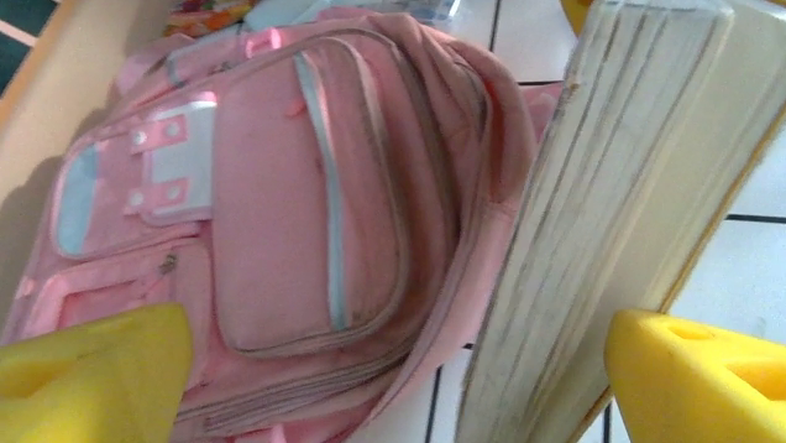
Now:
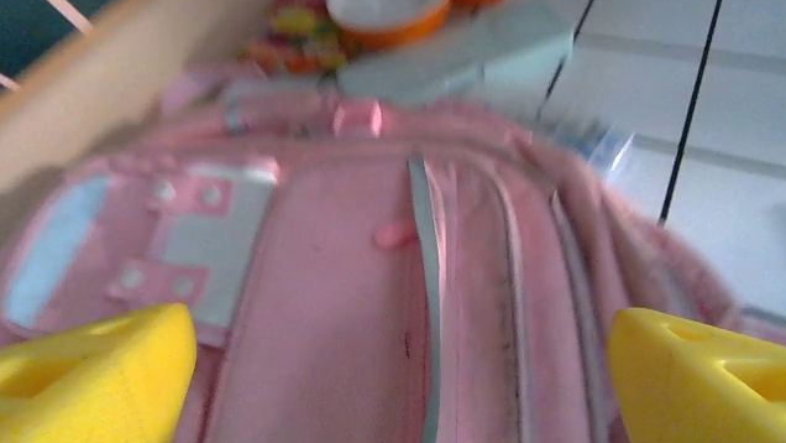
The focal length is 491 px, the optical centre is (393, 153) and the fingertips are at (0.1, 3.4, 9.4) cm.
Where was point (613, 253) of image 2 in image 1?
[434, 66]
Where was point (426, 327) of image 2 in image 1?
[321, 152]
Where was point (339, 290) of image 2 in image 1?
[271, 153]
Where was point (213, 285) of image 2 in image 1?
[193, 184]
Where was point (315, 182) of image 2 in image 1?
[238, 94]
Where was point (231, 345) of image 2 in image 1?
[215, 214]
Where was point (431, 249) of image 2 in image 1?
[315, 103]
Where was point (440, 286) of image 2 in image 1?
[325, 122]
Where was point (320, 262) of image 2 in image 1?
[255, 142]
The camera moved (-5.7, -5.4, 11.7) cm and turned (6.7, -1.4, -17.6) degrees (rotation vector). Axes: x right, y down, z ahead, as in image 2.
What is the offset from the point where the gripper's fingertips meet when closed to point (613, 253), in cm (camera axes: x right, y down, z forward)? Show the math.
In image 1: (434, 66)
Lens distortion: small
Corrected for the turn = (434, 66) rotated by (-6.7, 1.4, 17.6) degrees = (461, 141)
Disparity in x = 461 − 613 = -152 px
Pixels from centre = 461 − 393 = 68 px
Depth = (focal length × move right − pixels from centre × move ahead) ÷ disparity = (491 × (-5.7) − 68 × 11.7) ÷ (-152) = (-2798.7 − 795.6) ÷ (-152) = -3594.3 ÷ (-152) = 23.6 cm
Right of the camera = (x − centre x) × depth ÷ focal length = (613 − 393) × 23.6 ÷ 491 = 10.6 cm
Down from the camera = (y − centre y) × depth ÷ focal length = (253 − 153) × 23.6 ÷ 491 = 4.8 cm
From the fingertips = (right, down, depth) − fingertips = (10.6, 4.8, 23.6) − (0.1, 3.4, 9.4) = (10.5, 1.4, 14.2) cm
Between the fingers? no
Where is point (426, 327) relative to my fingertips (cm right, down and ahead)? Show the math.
In image 1: (321, 152)
Lens distortion: small
Corrected for the turn = (321, 152) rotated by (-6.7, 1.4, 17.6) degrees = (328, 189)
Disparity in y = 189 − 327 = -138 px
Pixels from centre = 189 − 153 = 36 px
Depth = (focal length × move down − pixels from centre × move ahead) ÷ disparity = (491 × (-5.4) − 36 × 11.7) ÷ (-138) = (-2651.4 − 421.2) ÷ (-138) = -3072.6 ÷ (-138) = 22.3 cm
Right of the camera = (x − centre x) × depth ÷ focal length = (426 − 393) × 22.3 ÷ 491 = 1.5 cm
Down from the camera = (y − centre y) × depth ÷ focal length = (327 − 153) × 22.3 ÷ 491 = 7.9 cm
From the fingertips = (right, down, depth) − fingertips = (1.5, 7.9, 22.3) − (0.1, 3.4, 9.4) = (1.4, 4.5, 12.9) cm
Between the fingers? no
